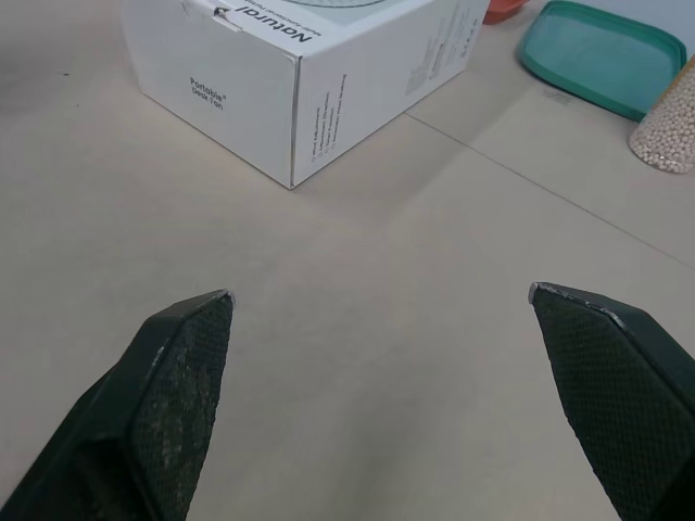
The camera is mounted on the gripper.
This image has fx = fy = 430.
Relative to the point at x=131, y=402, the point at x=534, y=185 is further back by 270 mm.
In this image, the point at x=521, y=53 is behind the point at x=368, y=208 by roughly 167 mm.
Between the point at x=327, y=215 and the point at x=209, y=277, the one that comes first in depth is the point at x=209, y=277.
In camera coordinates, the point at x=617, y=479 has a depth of 69 mm.
